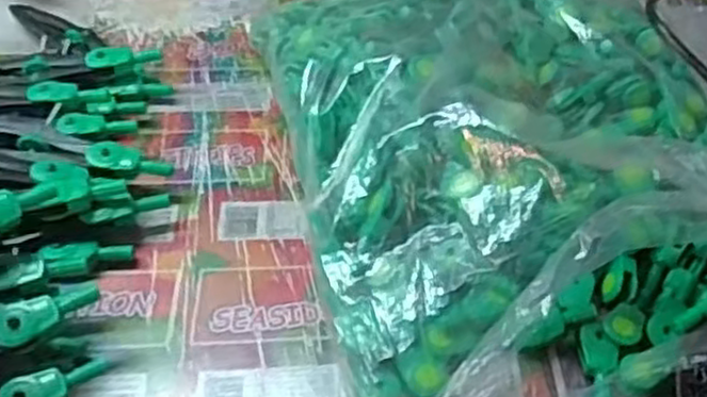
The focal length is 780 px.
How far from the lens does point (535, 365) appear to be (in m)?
0.377

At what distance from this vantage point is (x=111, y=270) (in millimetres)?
427

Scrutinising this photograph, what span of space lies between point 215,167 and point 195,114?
0.056 metres

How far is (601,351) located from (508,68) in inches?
6.79

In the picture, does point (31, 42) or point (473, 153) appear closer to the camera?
point (473, 153)

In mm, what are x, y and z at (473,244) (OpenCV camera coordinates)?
(58, 22, 362)

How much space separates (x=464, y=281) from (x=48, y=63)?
325mm

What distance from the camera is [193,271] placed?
42.6cm

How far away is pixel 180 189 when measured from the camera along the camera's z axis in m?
0.471

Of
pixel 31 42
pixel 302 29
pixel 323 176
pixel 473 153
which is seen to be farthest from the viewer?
pixel 31 42

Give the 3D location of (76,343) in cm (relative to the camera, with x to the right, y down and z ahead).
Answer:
(-13.1, 7.0, 39.0)

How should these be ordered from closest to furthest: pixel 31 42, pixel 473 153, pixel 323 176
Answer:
pixel 473 153
pixel 323 176
pixel 31 42

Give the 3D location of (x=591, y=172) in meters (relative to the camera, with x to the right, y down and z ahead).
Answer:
(0.130, -0.014, 0.410)

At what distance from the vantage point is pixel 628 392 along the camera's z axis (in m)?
0.357

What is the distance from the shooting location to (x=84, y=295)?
0.374 m

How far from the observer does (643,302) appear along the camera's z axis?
39.8 centimetres

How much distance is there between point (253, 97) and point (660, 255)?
0.938 ft

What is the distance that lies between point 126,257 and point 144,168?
0.056m

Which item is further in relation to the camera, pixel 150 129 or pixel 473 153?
pixel 150 129

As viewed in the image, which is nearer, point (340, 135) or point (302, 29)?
point (340, 135)

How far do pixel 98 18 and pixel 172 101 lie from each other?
122 millimetres

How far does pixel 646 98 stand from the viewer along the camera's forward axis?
1.446 ft

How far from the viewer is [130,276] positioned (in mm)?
425
